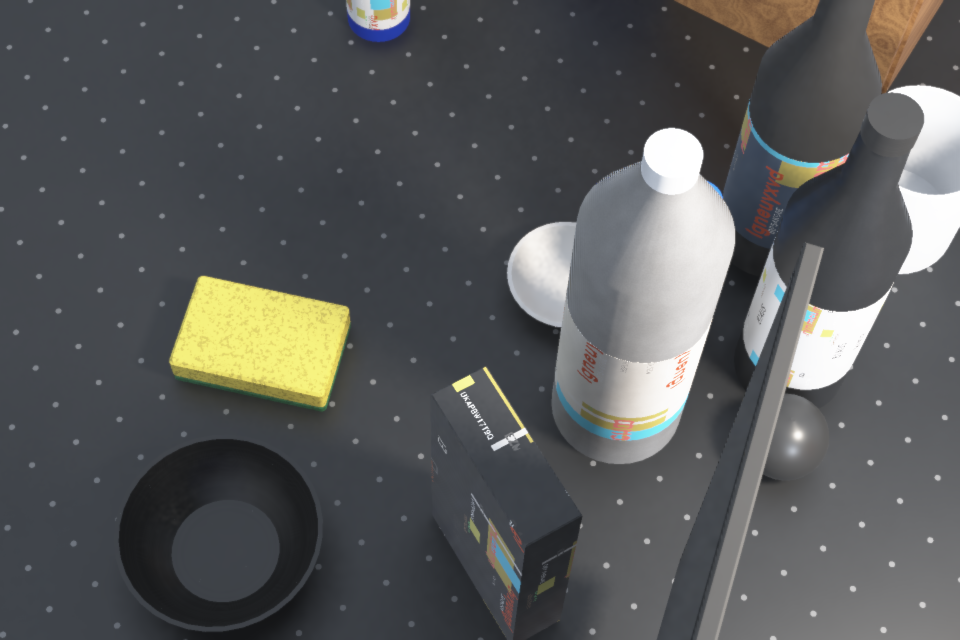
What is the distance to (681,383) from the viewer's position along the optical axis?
101.4cm

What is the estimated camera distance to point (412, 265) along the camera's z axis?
3.831 ft

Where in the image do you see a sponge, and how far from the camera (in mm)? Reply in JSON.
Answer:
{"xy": [261, 343], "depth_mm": 1108}

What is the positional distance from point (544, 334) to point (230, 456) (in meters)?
0.233

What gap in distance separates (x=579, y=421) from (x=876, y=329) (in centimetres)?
23.6

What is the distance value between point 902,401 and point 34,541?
0.585 meters

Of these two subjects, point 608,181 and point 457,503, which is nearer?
point 608,181

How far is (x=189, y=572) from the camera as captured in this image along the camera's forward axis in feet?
3.469

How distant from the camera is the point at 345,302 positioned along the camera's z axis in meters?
1.153

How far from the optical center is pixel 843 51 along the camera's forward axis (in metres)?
0.969

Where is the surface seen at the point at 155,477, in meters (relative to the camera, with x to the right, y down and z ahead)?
(-0.207, 0.100, 1.056)

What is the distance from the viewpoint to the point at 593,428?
1062 mm

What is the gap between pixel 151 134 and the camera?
47.76 inches

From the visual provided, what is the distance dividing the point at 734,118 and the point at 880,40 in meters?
0.119

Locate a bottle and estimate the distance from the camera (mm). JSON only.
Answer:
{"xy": [640, 301], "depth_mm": 898}

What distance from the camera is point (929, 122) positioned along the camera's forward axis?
1.152 metres

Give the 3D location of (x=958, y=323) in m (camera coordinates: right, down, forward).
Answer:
(0.334, 0.002, 1.156)

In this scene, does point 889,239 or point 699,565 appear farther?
point 889,239

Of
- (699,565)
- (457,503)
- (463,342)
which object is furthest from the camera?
(463,342)
